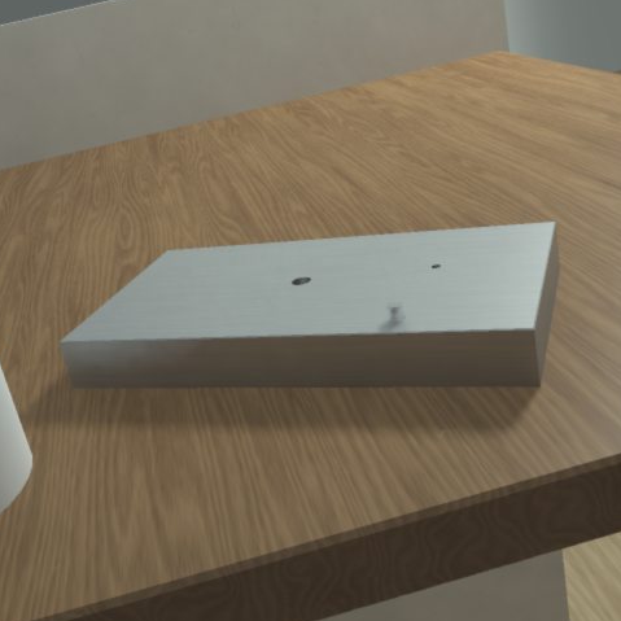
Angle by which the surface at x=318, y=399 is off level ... 0 deg
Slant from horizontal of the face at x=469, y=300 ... 0 deg
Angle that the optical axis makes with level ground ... 23 deg
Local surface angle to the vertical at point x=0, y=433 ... 0 deg
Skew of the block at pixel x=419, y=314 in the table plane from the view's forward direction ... 67 deg
